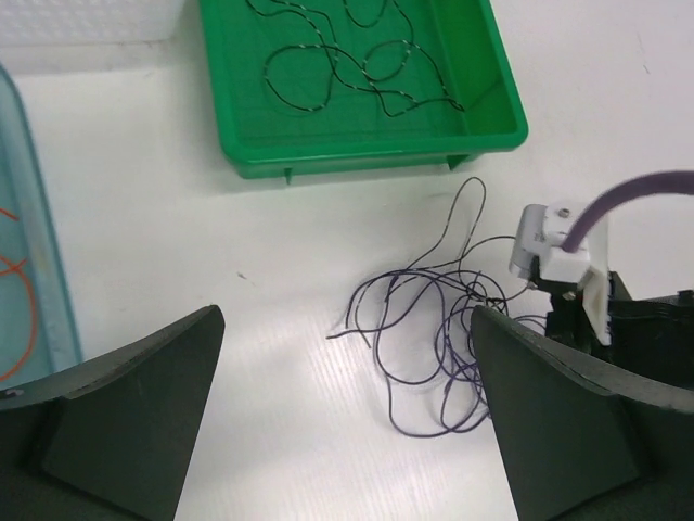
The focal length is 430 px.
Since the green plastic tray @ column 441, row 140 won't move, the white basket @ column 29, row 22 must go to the right in the image to meet it.
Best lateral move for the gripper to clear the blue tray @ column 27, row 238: right.
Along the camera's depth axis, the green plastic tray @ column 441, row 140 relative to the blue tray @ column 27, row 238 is farther.
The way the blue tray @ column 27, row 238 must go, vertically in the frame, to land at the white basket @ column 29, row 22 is up.
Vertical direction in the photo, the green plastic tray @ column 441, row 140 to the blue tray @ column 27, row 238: down.
